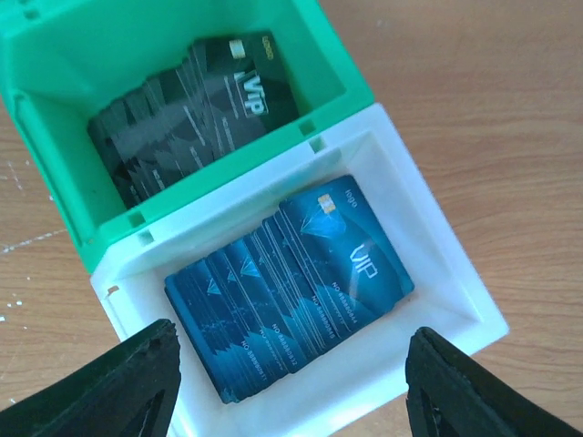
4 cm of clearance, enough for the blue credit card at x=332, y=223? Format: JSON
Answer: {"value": false}
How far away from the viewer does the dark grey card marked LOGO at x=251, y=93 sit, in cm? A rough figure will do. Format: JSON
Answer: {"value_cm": 23}
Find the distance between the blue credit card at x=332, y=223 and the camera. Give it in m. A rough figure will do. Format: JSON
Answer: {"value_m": 0.22}
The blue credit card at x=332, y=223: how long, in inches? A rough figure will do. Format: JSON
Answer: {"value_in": 3}
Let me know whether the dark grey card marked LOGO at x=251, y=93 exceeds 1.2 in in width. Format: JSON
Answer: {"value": false}
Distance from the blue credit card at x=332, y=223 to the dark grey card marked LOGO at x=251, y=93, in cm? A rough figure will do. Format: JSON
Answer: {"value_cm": 10}
